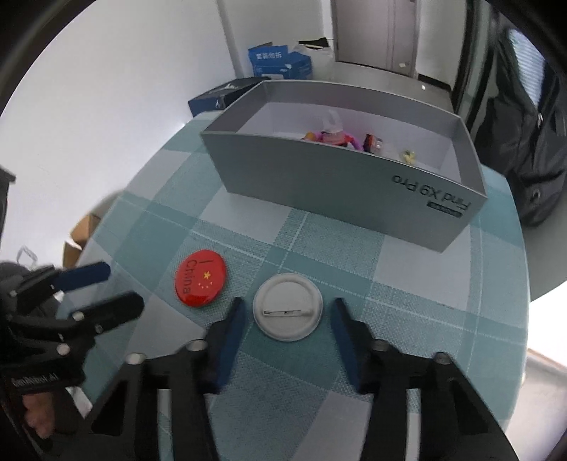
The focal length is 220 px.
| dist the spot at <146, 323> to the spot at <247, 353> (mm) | 85 |
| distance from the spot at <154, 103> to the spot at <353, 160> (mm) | 1024 |
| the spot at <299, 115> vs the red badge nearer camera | red badge |
